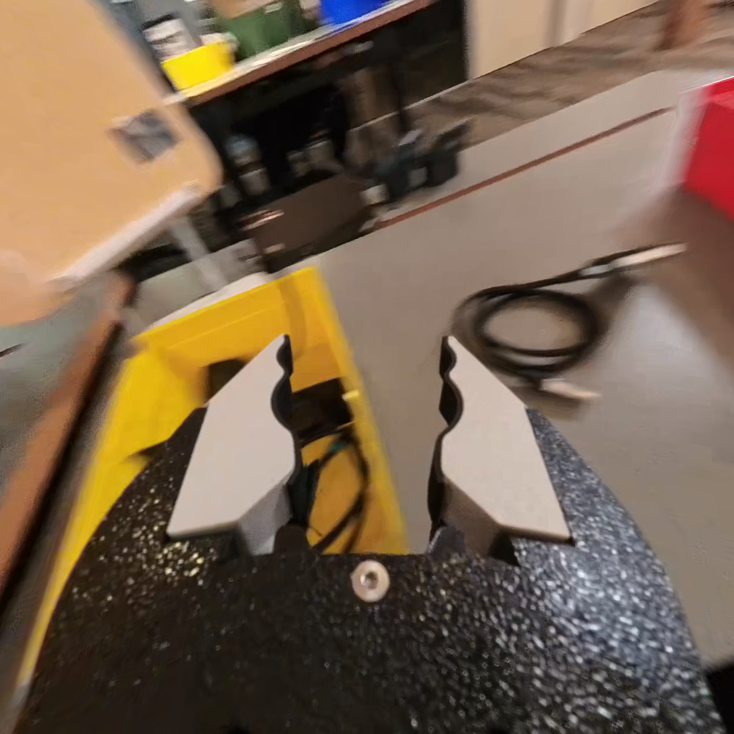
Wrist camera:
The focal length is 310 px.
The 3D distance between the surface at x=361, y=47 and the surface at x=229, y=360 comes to 67 inches.
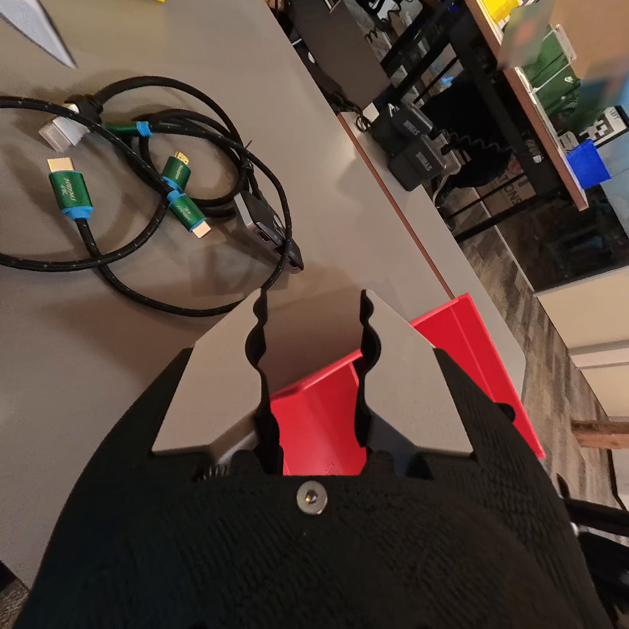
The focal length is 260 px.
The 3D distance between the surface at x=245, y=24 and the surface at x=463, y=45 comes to 55 inches.
